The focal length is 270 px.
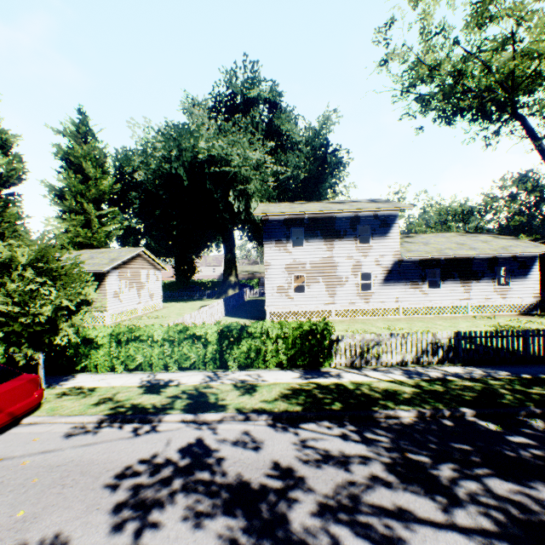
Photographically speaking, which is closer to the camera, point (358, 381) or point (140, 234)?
point (358, 381)

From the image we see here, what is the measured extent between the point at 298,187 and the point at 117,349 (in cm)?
3161

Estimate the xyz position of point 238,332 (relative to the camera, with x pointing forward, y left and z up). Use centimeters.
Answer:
(1053, 133, -232)

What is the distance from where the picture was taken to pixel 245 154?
31766 millimetres

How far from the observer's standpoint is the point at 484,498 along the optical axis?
14.5 feet

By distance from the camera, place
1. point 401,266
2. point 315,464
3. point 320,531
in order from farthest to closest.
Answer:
point 401,266 > point 315,464 > point 320,531

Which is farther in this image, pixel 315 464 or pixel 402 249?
pixel 402 249

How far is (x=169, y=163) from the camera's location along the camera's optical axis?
31844 millimetres

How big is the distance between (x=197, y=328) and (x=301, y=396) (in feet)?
15.5

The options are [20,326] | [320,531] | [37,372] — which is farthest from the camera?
[37,372]

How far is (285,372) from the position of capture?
10023 mm

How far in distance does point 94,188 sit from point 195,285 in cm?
3026

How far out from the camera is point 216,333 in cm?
1077

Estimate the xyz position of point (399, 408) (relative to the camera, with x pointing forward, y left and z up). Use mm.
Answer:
(7168, -3349, -3573)

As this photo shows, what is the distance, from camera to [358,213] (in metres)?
20.6

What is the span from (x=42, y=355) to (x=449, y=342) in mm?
13984

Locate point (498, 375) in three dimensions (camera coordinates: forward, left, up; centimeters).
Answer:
(909, -754, -342)

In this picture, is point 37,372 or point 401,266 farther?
point 401,266

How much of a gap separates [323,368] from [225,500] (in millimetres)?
6332

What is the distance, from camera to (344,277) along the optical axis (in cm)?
2061

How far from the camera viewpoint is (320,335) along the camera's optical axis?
1029 cm

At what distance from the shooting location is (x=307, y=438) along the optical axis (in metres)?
6.23

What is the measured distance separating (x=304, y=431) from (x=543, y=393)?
275 inches
